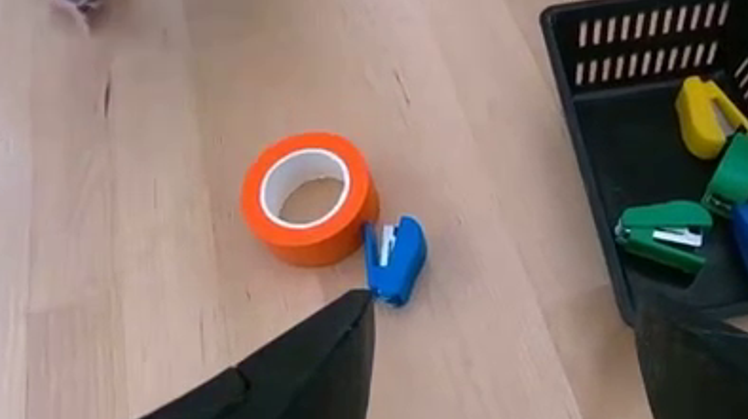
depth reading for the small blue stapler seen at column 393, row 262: 27.2 centimetres
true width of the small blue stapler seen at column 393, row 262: 2.7 centimetres
